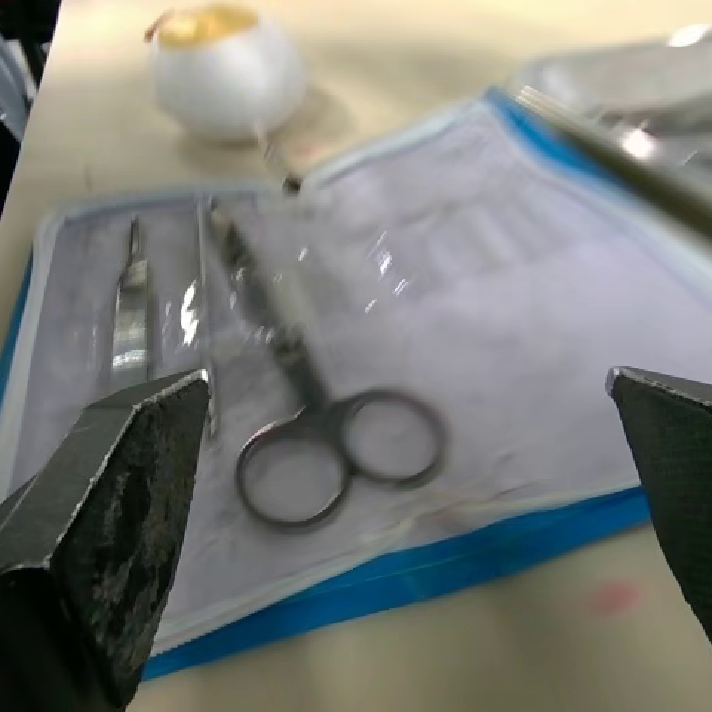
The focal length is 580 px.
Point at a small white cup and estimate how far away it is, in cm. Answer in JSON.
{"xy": [217, 66], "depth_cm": 23.9}
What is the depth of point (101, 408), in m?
0.07
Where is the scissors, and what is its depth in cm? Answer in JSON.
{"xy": [310, 419], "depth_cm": 13.5}
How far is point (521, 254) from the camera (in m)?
0.18
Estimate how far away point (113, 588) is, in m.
0.06
